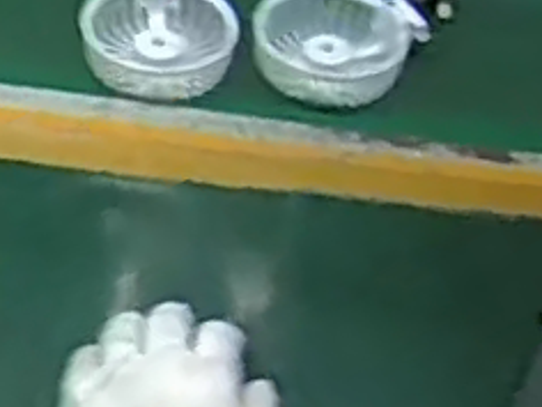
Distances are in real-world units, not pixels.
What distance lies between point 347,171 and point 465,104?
0.286 metres

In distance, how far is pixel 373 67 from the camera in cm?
72.1

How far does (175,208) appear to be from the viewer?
2.258ft

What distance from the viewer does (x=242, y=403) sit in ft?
1.836

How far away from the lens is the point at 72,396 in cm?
55.7

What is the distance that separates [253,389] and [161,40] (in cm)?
24.6

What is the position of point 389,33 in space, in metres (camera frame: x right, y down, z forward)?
(0.067, -0.097, 0.740)

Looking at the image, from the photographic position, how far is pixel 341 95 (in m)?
0.725

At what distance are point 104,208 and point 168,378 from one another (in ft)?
0.541

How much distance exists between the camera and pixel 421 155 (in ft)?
2.358

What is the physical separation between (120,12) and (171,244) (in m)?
0.153

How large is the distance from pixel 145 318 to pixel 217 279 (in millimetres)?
106

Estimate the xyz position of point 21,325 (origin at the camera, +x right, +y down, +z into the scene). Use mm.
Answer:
(-121, 59, 624)

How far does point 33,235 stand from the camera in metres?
0.666

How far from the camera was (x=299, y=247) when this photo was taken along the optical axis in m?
0.705

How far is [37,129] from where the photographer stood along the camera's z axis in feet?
2.286

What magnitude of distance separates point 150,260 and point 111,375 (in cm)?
14.0

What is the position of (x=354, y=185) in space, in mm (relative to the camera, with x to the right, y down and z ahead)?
(46, -10, 711)
